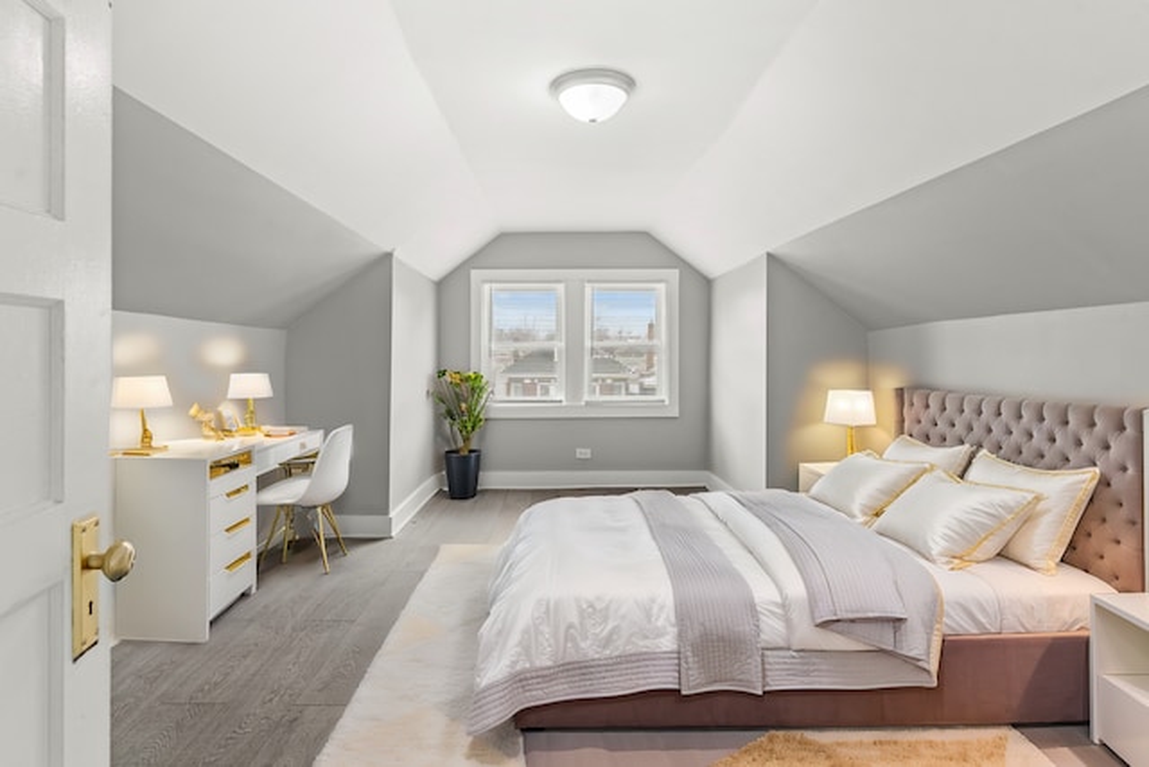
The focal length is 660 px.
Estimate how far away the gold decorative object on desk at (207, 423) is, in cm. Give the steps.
Endpoints: (195, 402), (221, 439)
True size ≈ 26.4 cm
Apparent size = √((221 − 195)² + (439 − 402)²) = 45 px
Distance from the camera = focal length × true size ÷ apparent size = 660 × 26.4 ÷ 45 = 387.2 cm
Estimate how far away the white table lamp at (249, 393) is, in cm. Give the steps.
Endpoints: (249, 372), (249, 434)
True size ≈ 38.2 cm
Apparent size = 434 − 372 = 62 px
Distance from the camera = focal length × true size ÷ apparent size = 660 × 38.2 ÷ 62 = 406.6 cm
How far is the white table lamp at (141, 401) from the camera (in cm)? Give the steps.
Endpoints: (142, 375), (142, 454)
True size ≈ 37.5 cm
Apparent size = 454 − 375 = 79 px
Distance from the camera = focal length × true size ÷ apparent size = 660 × 37.5 ÷ 79 = 313.3 cm
